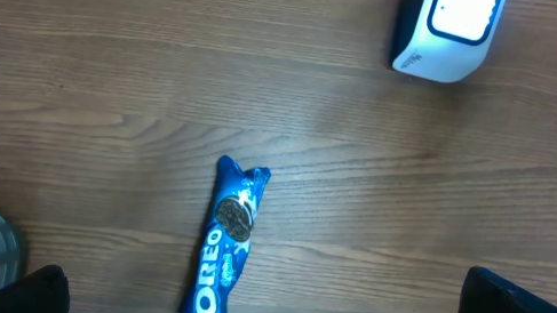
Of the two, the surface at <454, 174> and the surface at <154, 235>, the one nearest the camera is the surface at <154, 235>.
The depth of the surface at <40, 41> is 15.6 inches.
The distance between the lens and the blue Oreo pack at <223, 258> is 14.7 inches.
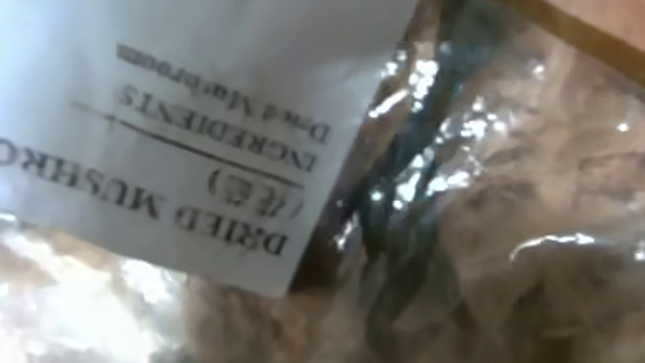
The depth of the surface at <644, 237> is 3.4 inches.
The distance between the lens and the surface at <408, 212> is 3.6 inches.
